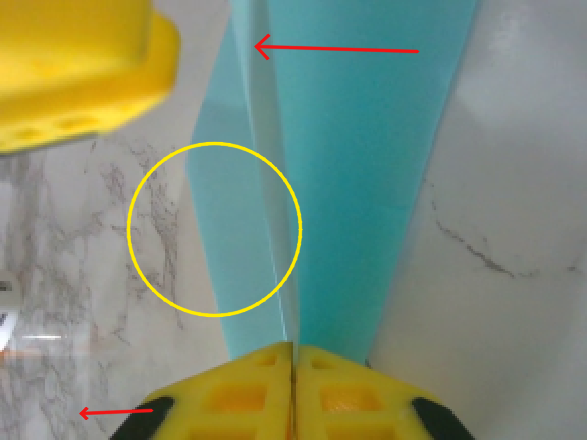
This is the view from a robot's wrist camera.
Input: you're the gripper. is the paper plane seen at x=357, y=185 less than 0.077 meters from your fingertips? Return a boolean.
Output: true
